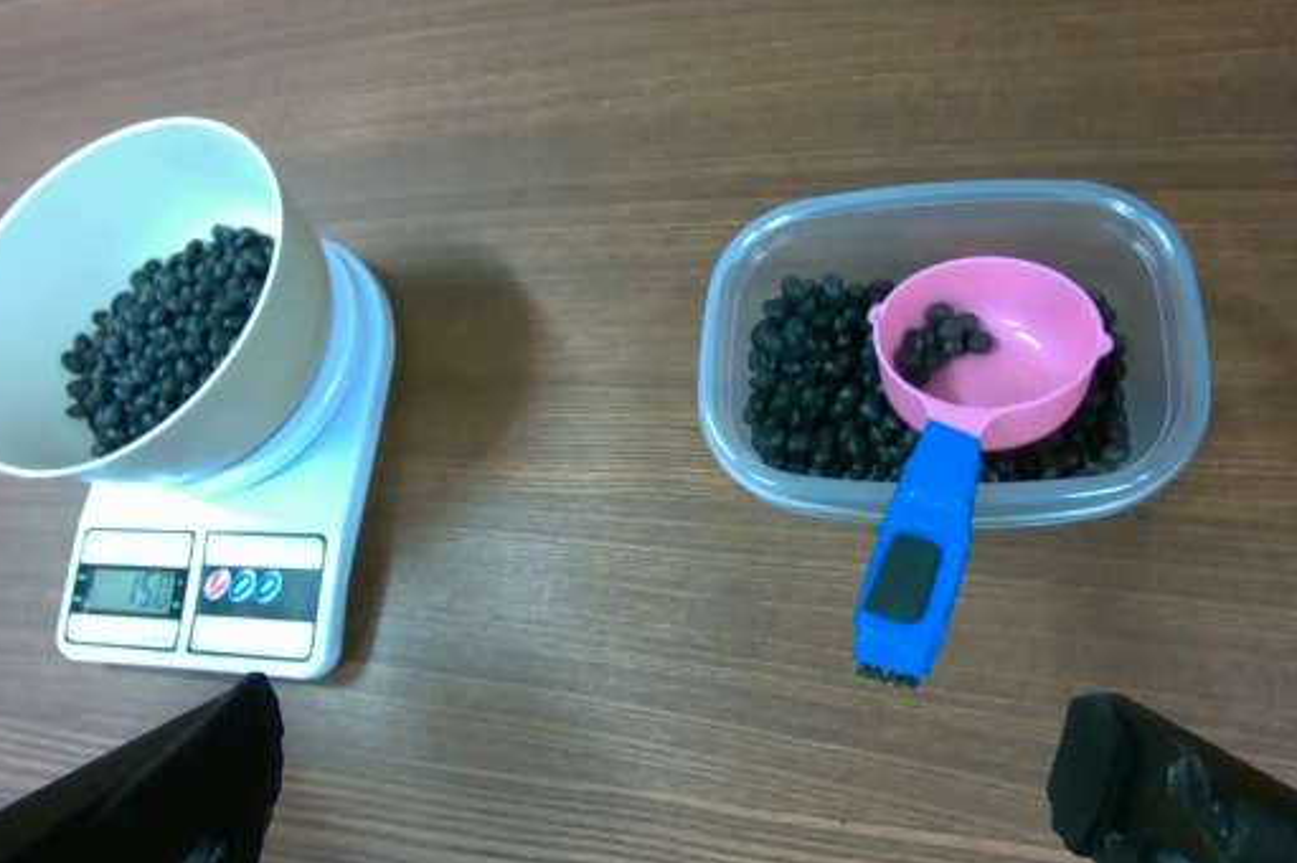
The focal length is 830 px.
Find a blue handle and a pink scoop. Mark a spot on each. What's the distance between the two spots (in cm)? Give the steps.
Blue handle: at (920, 559), depth: about 23.3 cm
Pink scoop: at (1049, 354), depth: about 29.9 cm
Gap across the image: about 9.2 cm
Depth gap = 29.9 - 23.3 = 6.6 cm
Total distance = sqrt(gap across the image^2 + depth gap^2) = sqrt(9.2^2 + 6.6^2) = 11.3 cm
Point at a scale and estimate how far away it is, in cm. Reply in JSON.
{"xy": [209, 582], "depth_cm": 37.5}
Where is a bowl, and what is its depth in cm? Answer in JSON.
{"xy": [173, 176], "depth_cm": 38.6}
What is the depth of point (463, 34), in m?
0.487
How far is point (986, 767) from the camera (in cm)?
29.2
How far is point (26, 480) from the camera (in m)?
0.451
